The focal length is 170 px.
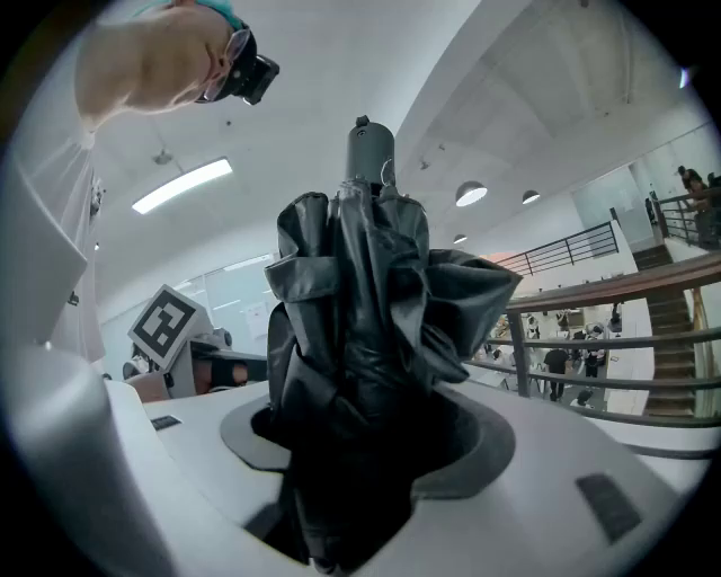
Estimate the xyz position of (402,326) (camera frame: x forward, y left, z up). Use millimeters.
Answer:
(71, -17, -15)

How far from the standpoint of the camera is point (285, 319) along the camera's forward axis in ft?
0.26

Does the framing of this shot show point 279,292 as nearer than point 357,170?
Yes

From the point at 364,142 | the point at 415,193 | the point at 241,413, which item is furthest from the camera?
the point at 415,193

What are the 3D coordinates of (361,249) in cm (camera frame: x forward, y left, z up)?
(7.3, 0.1, 1.8)

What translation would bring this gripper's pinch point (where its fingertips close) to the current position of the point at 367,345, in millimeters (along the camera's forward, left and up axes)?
(-31, -9, 28)

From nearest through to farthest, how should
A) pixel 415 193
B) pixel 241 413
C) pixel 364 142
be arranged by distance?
pixel 241 413
pixel 364 142
pixel 415 193

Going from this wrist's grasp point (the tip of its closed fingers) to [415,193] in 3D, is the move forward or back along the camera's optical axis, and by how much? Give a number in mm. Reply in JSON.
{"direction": "forward", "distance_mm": 3079}

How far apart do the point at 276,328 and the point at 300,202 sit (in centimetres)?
6.3

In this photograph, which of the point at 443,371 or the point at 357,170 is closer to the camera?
the point at 443,371

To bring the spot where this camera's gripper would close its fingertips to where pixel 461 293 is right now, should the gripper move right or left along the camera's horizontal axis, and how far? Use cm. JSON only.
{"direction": "right", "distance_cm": 5.8}

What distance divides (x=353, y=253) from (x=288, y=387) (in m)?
0.07

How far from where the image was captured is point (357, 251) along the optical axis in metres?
0.07

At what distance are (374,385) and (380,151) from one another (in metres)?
0.14

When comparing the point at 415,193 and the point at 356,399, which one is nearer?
the point at 356,399

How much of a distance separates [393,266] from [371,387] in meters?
0.06

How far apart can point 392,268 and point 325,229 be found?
0.04 m

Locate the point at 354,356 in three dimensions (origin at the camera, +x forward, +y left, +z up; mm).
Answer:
(76, 4, -30)

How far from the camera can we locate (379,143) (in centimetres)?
9.9

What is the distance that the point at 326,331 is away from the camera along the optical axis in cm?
7.4

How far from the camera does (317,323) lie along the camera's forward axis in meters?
0.07

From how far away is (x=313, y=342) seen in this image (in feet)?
0.24

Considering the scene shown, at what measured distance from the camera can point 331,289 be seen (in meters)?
0.07

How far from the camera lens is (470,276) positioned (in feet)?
0.27

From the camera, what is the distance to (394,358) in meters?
0.08

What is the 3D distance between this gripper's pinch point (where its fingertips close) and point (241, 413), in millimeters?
69
